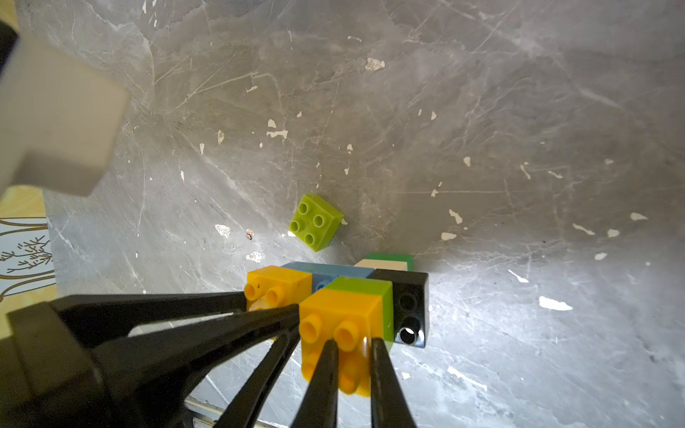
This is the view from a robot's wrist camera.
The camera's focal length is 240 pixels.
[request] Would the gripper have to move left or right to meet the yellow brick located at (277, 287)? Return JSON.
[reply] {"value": "left"}
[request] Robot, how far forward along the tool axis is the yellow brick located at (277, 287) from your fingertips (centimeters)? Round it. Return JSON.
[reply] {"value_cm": 3}
